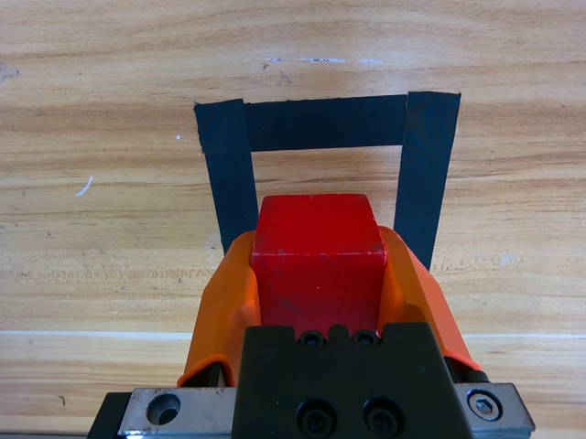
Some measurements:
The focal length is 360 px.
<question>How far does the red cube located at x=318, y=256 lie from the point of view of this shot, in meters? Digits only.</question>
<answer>0.108</answer>
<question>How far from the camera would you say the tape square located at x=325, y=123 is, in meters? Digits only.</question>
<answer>0.143</answer>
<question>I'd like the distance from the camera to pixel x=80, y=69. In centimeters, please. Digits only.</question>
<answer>13.8</answer>
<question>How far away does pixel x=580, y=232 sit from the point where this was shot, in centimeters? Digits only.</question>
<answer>16.2</answer>
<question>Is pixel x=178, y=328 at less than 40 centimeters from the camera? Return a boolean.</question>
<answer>True</answer>
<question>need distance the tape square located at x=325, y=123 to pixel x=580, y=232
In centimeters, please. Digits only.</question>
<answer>12.7</answer>
